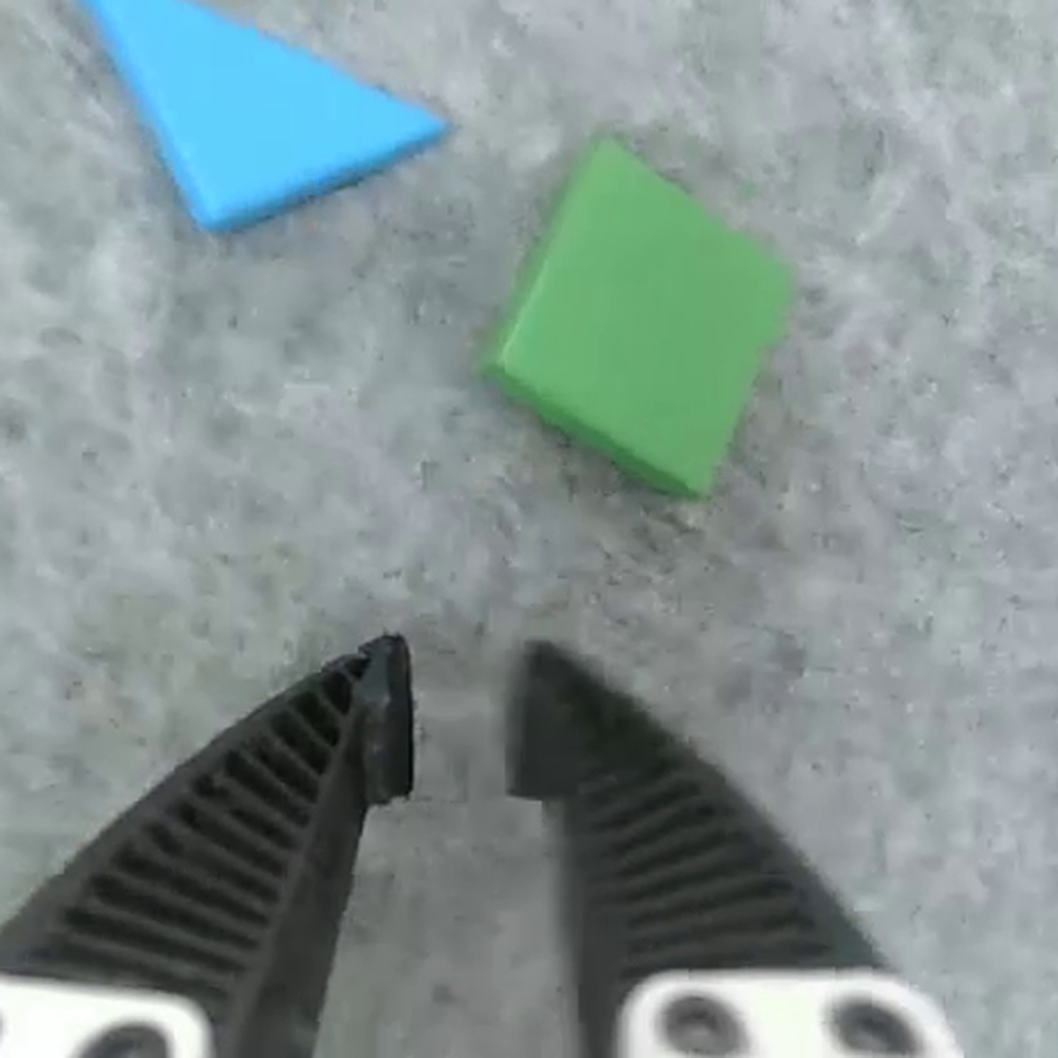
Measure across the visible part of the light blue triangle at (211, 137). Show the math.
True size ≈ 2.3 cm
Edge pixels: (182, 200), (261, 32)
Apparent size = √((261 - 182)² + (200 - 32)²) = 186 px
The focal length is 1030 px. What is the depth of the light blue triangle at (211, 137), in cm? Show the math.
Distance from the camera = focal length · true size / apparent size = 1030 · 2.3 / 186 = 12.7 cm
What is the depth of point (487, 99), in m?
0.144
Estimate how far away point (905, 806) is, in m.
0.164
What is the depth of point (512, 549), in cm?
14.4
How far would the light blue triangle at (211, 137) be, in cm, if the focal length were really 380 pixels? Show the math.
Distance from the camera = focal length · true size / apparent size = 380 · 2.3 / 186 = 4.7 cm
